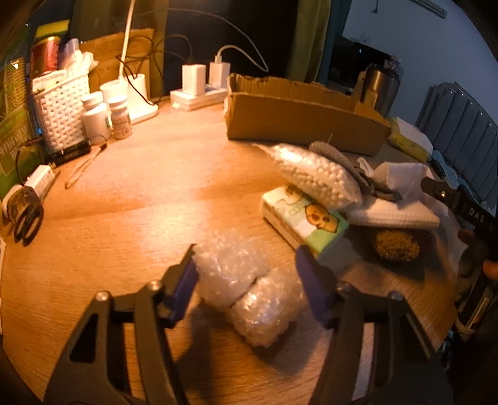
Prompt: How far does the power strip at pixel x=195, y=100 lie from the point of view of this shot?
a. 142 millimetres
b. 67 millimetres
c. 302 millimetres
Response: c

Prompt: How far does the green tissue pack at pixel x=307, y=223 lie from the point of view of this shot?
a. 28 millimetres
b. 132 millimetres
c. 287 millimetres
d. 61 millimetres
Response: b

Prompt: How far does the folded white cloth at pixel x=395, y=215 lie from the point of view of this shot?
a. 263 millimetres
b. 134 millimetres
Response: b

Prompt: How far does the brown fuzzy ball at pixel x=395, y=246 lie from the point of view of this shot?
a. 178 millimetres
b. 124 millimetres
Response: b

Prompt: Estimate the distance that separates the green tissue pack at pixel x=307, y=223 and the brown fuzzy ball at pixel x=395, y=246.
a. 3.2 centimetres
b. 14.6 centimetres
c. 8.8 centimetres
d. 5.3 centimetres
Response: c

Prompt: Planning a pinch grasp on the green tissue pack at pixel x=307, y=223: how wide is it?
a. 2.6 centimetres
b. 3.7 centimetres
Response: b

